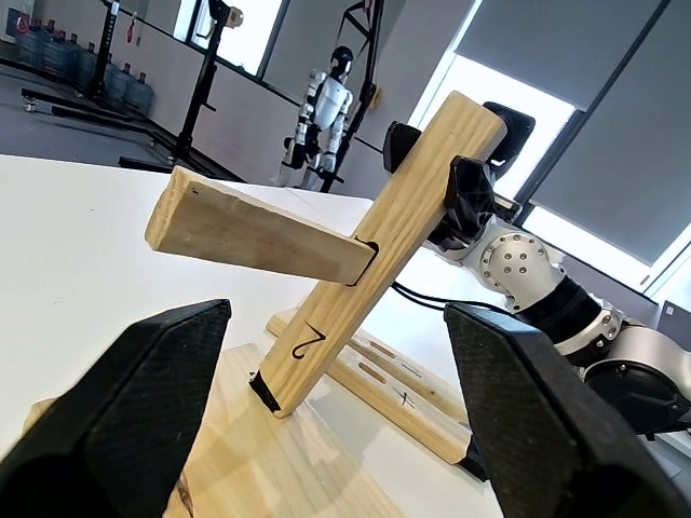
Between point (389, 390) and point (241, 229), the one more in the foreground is point (241, 229).
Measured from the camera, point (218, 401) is 211 mm away.
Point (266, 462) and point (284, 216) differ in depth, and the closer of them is point (284, 216).
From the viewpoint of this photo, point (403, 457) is 284 mm away.
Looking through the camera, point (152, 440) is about 64 mm away.
